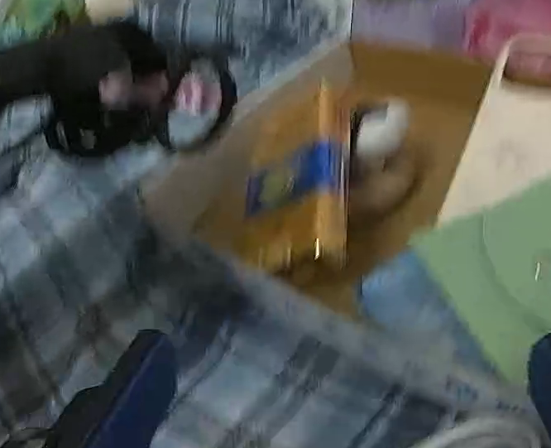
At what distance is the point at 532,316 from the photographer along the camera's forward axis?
15.4 centimetres

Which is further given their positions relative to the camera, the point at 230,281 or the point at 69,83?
the point at 230,281

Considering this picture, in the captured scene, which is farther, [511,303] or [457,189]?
[457,189]

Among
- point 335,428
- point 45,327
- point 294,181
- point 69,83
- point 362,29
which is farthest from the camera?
point 362,29

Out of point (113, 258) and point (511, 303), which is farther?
point (113, 258)

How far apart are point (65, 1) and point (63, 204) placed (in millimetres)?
289

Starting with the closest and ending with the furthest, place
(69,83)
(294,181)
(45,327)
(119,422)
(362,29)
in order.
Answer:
1. (119,422)
2. (69,83)
3. (294,181)
4. (45,327)
5. (362,29)

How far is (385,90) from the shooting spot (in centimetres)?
33.4

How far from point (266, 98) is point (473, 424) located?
0.212 metres

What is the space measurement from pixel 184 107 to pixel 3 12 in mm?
423

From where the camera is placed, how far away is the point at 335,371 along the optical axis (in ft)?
0.662

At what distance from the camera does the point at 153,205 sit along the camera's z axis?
248mm

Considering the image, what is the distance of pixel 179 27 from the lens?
1.368 feet

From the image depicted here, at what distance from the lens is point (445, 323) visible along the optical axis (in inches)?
6.67

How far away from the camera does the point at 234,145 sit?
0.288 meters

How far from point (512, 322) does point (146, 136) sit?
133mm

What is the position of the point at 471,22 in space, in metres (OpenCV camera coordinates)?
(0.136, -0.143, 0.322)

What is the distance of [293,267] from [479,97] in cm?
16.7

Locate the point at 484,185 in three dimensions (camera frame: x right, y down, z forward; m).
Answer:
(0.097, -0.017, 0.223)

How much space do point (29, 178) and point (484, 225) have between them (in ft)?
1.110

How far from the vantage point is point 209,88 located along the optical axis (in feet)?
0.494

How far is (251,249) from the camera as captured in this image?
0.229 metres

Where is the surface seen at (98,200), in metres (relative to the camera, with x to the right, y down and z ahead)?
(-0.119, -0.014, 0.326)
